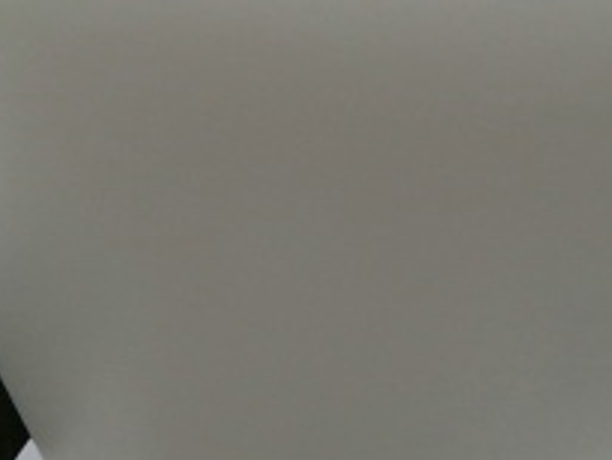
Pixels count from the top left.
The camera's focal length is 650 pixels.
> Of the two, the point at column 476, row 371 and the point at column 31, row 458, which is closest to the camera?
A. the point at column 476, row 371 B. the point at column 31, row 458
A. the point at column 476, row 371
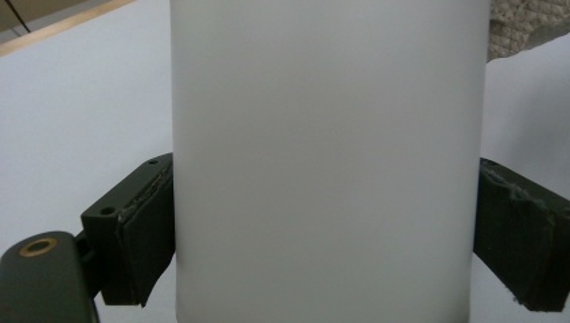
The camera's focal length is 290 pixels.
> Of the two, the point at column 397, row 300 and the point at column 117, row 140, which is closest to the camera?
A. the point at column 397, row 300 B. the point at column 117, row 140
A. the point at column 397, row 300
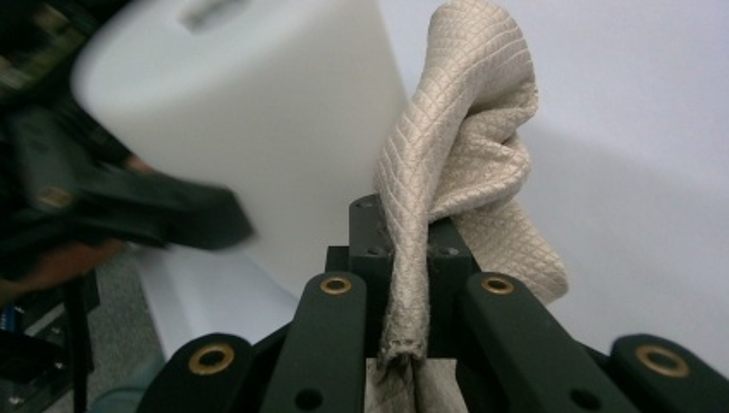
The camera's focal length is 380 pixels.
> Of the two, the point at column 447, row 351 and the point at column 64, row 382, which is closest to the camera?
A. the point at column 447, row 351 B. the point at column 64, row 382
A. the point at column 447, row 351
